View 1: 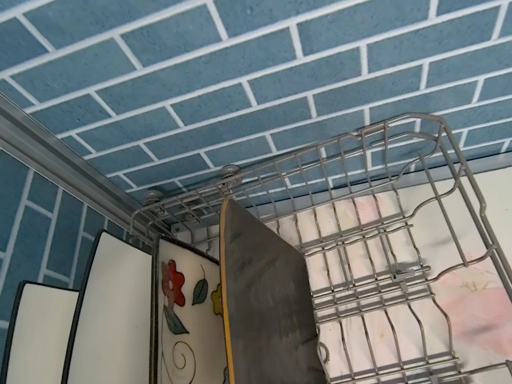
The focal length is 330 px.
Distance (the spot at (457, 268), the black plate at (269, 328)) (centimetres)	25.7
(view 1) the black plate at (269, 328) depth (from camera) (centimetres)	29.5
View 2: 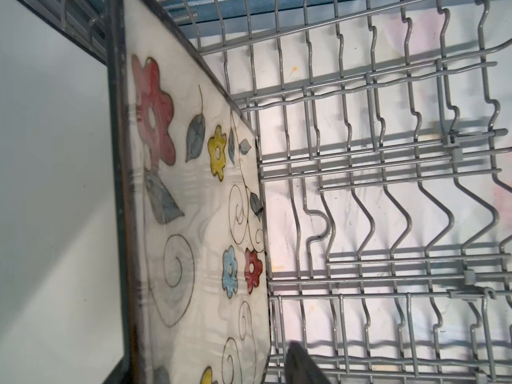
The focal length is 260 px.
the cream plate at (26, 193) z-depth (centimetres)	10.9
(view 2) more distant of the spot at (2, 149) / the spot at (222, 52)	spot at (222, 52)
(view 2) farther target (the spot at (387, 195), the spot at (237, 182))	spot at (387, 195)
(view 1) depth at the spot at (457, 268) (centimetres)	39.0
